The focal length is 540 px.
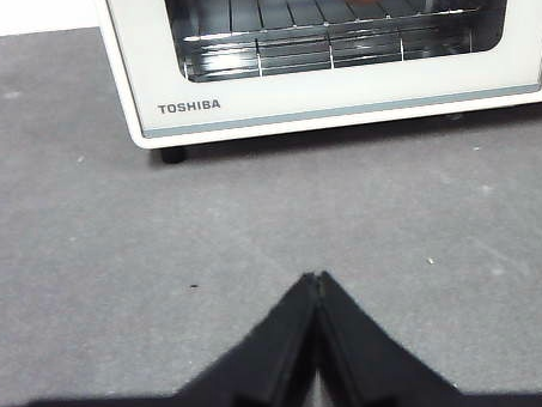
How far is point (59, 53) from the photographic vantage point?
660 millimetres

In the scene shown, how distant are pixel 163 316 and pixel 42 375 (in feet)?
0.196

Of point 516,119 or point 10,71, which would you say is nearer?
point 516,119

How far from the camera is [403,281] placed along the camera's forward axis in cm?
29.1

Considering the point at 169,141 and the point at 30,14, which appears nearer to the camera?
the point at 169,141

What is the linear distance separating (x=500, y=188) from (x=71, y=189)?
0.300 m

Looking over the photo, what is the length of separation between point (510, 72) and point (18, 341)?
0.351 m

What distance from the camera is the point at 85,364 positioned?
27.4cm

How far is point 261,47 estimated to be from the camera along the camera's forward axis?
0.356m

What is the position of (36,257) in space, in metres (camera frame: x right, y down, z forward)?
(-0.141, 0.033, 0.345)

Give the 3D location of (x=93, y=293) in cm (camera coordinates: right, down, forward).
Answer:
(-9.7, 5.0, 31.3)

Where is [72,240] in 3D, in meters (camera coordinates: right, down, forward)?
(-0.124, 0.023, 0.356)

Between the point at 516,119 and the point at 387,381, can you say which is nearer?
the point at 387,381

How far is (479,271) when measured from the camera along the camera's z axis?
291 millimetres

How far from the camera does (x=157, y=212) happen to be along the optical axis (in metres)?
0.370

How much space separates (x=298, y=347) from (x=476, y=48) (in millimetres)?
331

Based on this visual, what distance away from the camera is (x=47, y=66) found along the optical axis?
2.058ft

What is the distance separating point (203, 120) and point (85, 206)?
0.100 meters

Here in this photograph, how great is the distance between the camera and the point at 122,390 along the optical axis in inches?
10.18

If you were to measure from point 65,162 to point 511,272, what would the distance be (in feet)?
1.096

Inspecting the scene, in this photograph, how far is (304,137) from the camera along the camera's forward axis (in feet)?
1.422

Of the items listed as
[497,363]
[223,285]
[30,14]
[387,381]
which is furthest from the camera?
[30,14]

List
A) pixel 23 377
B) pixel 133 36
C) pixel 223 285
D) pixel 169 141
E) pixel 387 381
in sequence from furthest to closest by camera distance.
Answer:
1. pixel 169 141
2. pixel 133 36
3. pixel 223 285
4. pixel 23 377
5. pixel 387 381
